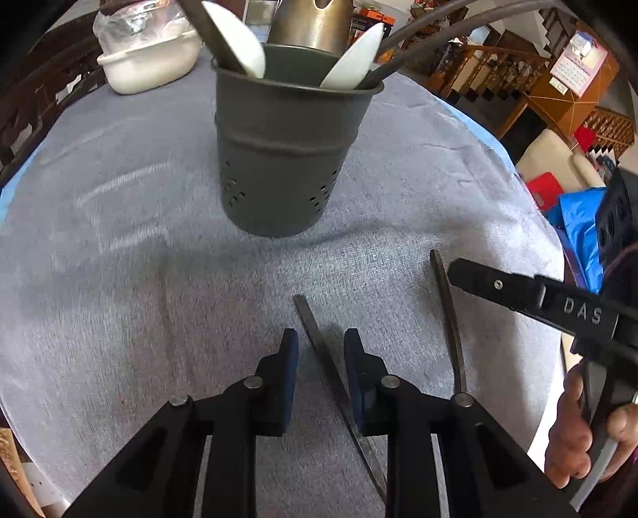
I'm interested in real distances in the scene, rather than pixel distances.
d(the point at (257, 416), the point at (233, 260)): 9.3 cm
the point at (404, 232) z-depth: 18.0 cm
the point at (257, 416) camera range: 6.8 cm
the point at (415, 157) observed depth: 24.1 cm
the point at (269, 425)-to-point at (233, 260) depth gap: 7.1 cm
